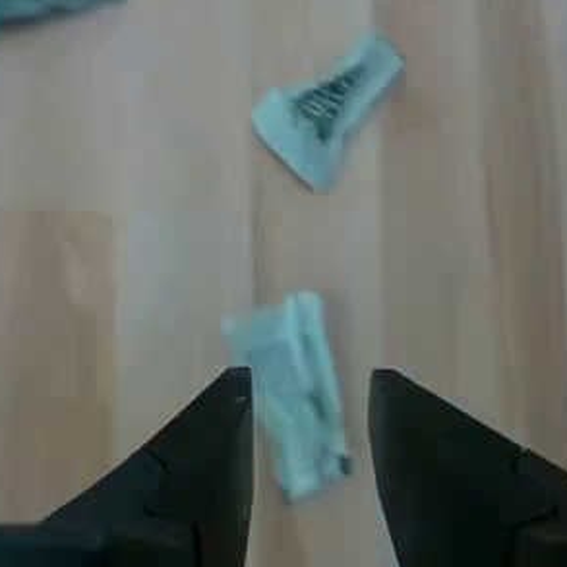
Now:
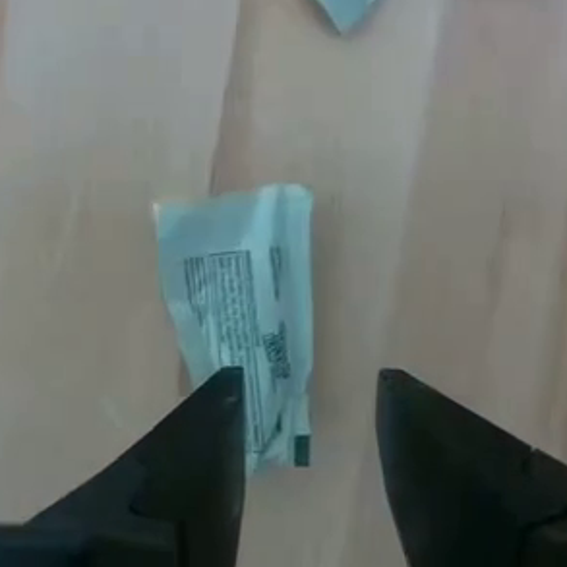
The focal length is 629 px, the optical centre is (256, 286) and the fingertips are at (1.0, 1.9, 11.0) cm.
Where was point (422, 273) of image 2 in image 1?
[402, 332]
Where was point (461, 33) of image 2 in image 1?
[393, 173]
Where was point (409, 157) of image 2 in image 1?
[376, 258]
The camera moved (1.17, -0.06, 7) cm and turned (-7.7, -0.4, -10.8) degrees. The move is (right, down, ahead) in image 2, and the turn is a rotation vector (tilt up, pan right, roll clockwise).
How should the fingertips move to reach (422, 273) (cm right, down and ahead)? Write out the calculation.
In image 1: (402, 332)
Lens distortion: small
With the camera's turn undone = (402, 332) rotated by (7.7, 0.4, 10.8) degrees = (403, 275)
Disparity in x = 403 - 422 = -19 px
Pixels from centre = 403 - 256 = 147 px
Depth = (focal length * move right - pixels from centre * move ahead) / disparity = (629 * 1.17 - 147 * 7) / (-19) = (735.93 - 1029) / (-19) = -293.07 / (-19) = 15.4 cm
Right of the camera = (x - centre x) * depth / focal length = (422 - 256) * 15.4 / 629 = 4.1 cm
Down from the camera = (y - centre y) * depth / focal length = (273 - 286) * 15.4 / 629 = -0.3 cm
Offset = (right, down, depth) - fingertips = (4.1, -0.3, 15.4) - (1.0, 1.9, 11.0) = (3.1, -2.2, 4.4) cm
If I closed now, would that point be between the fingertips? no
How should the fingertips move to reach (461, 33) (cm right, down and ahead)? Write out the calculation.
In image 1: (393, 173)
Lens distortion: small
With the camera's turn undone = (393, 173) rotated by (7.7, 0.4, 10.8) degrees = (429, 113)
Disparity in y = 113 - 33 = 80 px
Pixels from centre = 113 - 286 = -173 px
Depth = (focal length * move down - pixels from centre * move ahead) / disparity = (629 * (-0.06) - (-173) * 7) / 80 = (-37.74 - (-1211)) / 80 = 1173.26 / 80 = 14.7 cm
Right of the camera = (x - centre x) * depth / focal length = (461 - 256) * 14.7 / 629 = 4.8 cm
Down from the camera = (y - centre y) * depth / focal length = (33 - 286) * 14.7 / 629 = -5.9 cm
Offset = (right, down, depth) - fingertips = (4.8, -5.9, 14.7) - (1.0, 1.9, 11.0) = (3.8, -7.8, 3.7) cm
If I closed now, would that point be between the fingertips? no
